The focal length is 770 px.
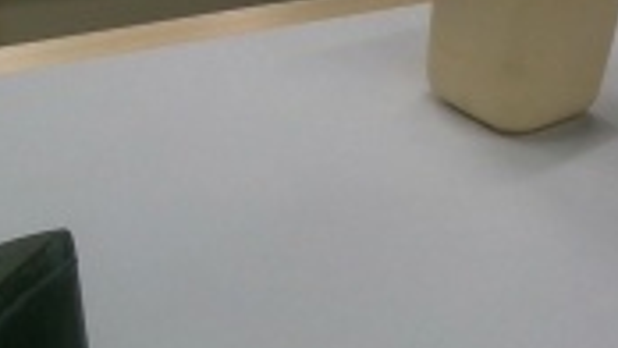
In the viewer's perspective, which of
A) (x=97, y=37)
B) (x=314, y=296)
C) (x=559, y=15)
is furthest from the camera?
(x=97, y=37)

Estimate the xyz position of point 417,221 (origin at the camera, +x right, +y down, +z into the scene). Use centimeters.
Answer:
(4.9, 2.2, 34.2)

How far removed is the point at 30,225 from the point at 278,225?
103mm

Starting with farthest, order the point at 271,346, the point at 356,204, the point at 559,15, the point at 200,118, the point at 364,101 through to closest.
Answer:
the point at 364,101, the point at 200,118, the point at 559,15, the point at 356,204, the point at 271,346

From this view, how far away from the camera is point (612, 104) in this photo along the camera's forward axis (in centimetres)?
46.4

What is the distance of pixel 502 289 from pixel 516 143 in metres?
0.132

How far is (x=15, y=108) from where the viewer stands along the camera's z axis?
423mm

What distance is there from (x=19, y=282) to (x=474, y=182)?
0.316m

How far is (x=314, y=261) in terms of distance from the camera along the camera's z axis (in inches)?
12.39

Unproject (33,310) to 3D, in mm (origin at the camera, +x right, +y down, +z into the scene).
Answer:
(-27, 14, 79)

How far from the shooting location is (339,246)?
32.3 centimetres

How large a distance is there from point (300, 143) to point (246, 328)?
14.4cm

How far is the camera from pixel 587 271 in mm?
313

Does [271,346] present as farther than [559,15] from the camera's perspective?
No

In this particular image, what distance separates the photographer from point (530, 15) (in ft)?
1.252

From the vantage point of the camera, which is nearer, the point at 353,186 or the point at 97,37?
the point at 353,186

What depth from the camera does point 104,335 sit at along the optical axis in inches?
10.73

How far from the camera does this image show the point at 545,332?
0.915ft

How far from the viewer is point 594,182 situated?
0.379 metres

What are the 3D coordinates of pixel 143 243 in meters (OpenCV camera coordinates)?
(-0.067, 0.029, 0.321)

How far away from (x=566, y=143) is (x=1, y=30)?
1.356m

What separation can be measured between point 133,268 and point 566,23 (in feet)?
0.797

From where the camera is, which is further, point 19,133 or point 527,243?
point 19,133
